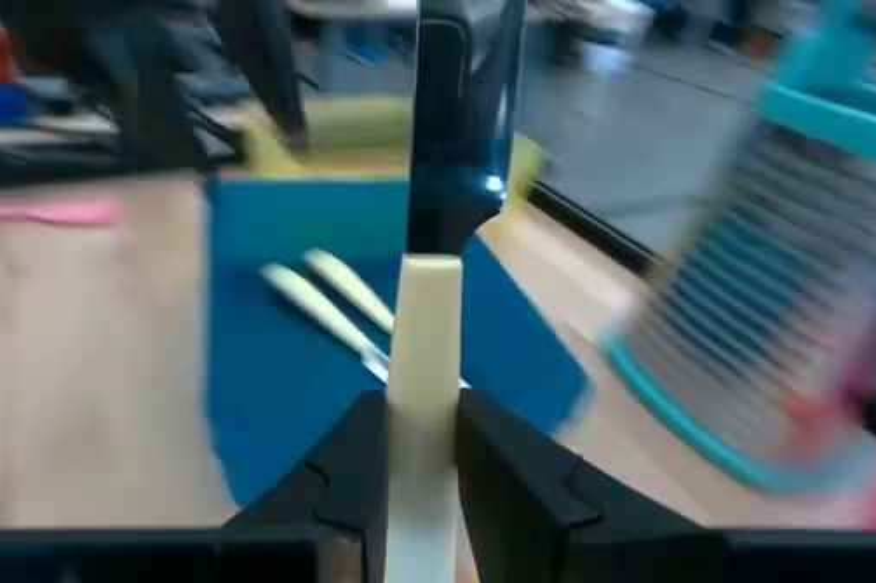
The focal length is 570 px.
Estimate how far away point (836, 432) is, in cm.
30.3
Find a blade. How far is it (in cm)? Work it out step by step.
Location: (448, 185)
Edge pixels: (413, 121), (512, 130)
Size in the image = √((512 − 413)² + (130 − 121)²) = 99 px
True size ≈ 1.8 cm
Depth = focal length × true size ÷ size in the image = 570 × 1.8 ÷ 99 = 10.4 cm
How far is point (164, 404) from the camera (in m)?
0.323
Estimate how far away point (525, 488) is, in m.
0.069
